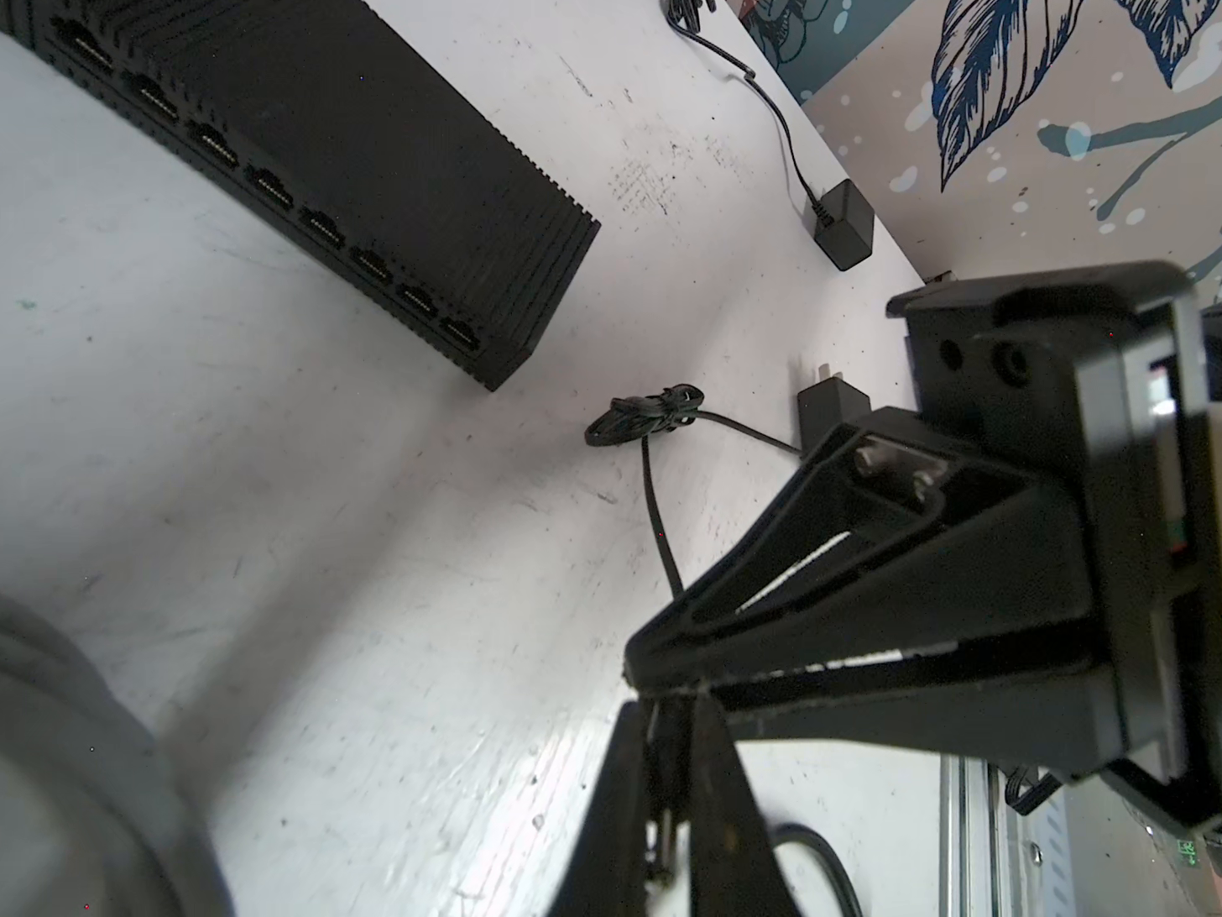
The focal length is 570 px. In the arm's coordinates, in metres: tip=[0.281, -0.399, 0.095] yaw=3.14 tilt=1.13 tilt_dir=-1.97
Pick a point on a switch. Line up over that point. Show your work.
Switch: pixel (282, 170)
Spot straight below the gripper: (463, 737)
Gap right in the picture: about -0.079 m
Gap up in the picture: about 0.117 m
Picture right, in the arm's axes = (cos(yaw), sin(yaw)) = (cos(3.14), sin(3.14)) = (-1.000, 0.002)
Picture up, in the arm's axes = (-sin(yaw), cos(yaw)) = (-0.002, -1.000)
Move = gap right * picture right + gap up * picture up = -0.079 * (-1.000, 0.002) + 0.117 * (-0.002, -1.000) = (0.079, -0.117) m
New position = tip + move = (0.281, -0.399) + (0.079, -0.117) = (0.360, -0.516) m
Distance to move = sqrt(0.079^2 + (-0.117)^2) = 0.141 m
Already lined up (within 0.02 m)? 0.141 >= 0.02, so no
